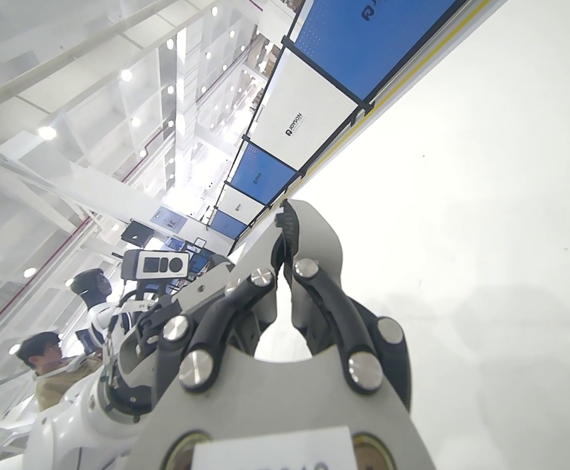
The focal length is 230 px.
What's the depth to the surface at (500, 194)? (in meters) 0.18 meters
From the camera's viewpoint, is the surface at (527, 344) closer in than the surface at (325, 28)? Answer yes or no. yes
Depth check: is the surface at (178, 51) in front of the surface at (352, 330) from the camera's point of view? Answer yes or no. no
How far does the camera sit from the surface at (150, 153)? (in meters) 6.40 meters
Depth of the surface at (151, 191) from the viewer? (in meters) 6.35 meters
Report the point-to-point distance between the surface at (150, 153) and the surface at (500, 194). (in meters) 7.85 meters
